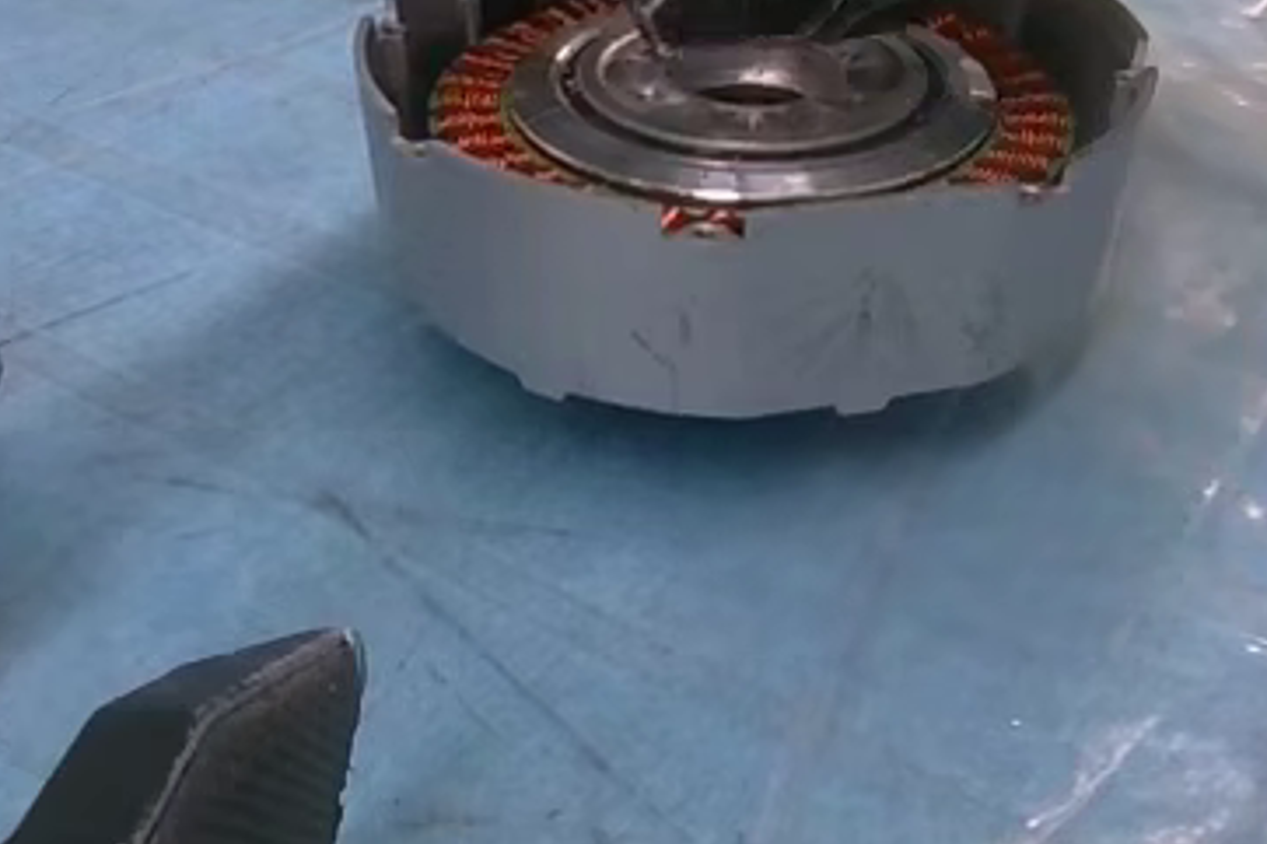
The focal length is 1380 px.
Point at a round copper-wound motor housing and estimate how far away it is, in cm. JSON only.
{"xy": [649, 232], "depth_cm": 13.4}
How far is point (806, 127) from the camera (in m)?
0.156
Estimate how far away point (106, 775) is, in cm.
7.4
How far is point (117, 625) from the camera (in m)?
0.139
